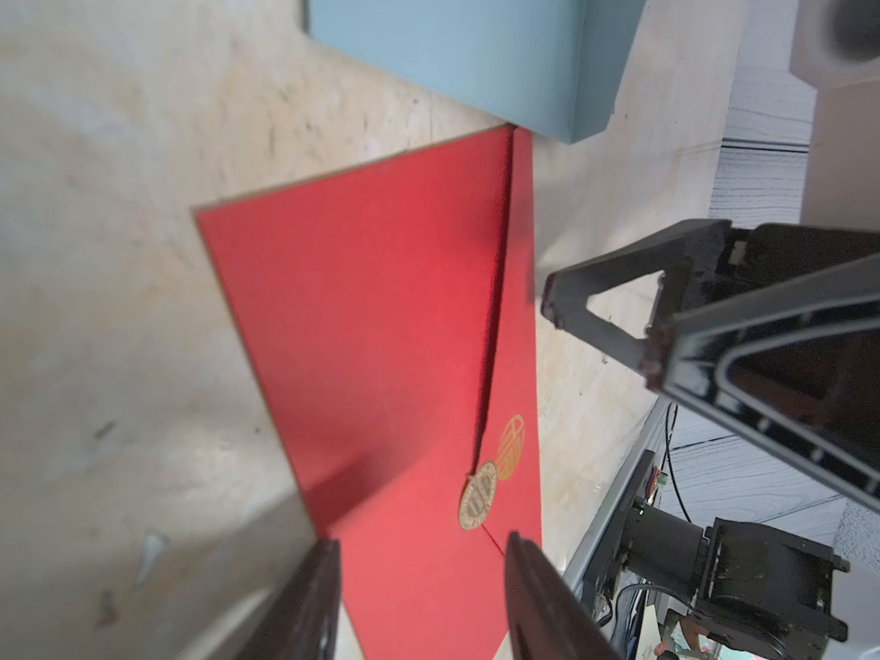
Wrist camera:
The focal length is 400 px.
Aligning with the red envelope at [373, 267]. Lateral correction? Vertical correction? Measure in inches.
Left: 0.3 inches and up: 2.4 inches

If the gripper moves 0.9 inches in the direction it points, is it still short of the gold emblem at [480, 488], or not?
Yep

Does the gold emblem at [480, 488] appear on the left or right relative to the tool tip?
Right

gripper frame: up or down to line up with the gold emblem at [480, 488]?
Down

